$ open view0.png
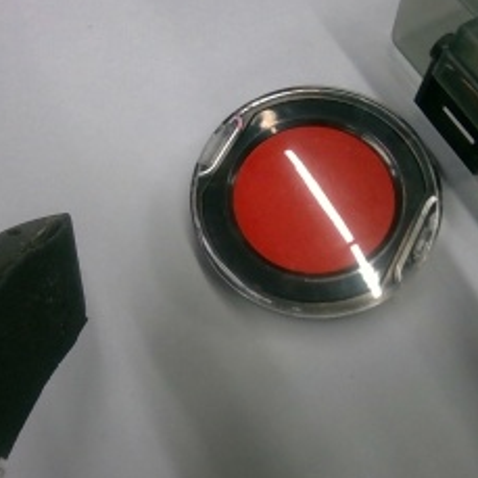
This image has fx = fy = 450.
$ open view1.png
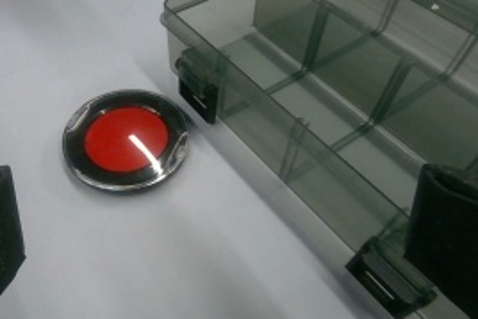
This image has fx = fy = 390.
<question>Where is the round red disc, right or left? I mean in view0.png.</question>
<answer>Right.</answer>
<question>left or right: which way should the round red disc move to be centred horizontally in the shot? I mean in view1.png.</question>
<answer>Right.</answer>
